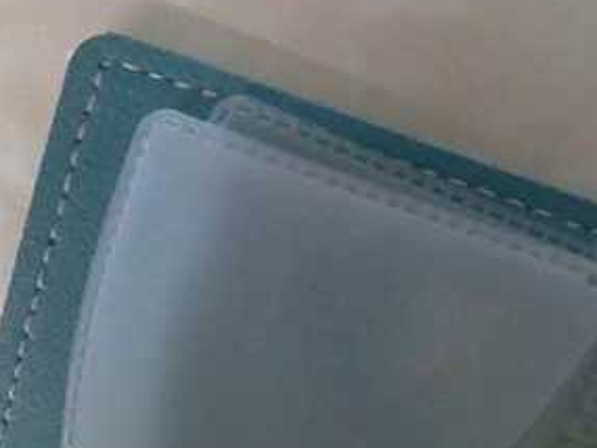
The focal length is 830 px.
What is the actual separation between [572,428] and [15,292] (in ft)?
0.209

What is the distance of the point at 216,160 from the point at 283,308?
17 mm

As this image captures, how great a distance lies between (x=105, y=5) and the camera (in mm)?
94

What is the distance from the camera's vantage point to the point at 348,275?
3.26 inches

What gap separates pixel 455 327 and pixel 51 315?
4.5cm

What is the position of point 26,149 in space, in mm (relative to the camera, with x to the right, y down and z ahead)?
(-33, -9, 98)

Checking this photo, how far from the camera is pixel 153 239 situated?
0.283 feet

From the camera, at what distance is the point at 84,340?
0.091 m

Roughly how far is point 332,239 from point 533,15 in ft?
0.101

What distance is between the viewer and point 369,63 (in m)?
0.089

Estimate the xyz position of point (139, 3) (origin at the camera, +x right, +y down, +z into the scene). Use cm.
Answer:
(-1.8, -2.5, 9.3)

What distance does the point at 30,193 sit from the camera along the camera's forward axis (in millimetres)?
99

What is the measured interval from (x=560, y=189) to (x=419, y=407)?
27mm

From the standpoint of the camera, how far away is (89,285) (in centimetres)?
9.0

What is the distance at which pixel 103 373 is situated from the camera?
89 mm

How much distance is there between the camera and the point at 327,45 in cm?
9.0

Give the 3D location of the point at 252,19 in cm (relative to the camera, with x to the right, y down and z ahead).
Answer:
(-0.5, -2.2, 9.1)

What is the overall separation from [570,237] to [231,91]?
0.038m
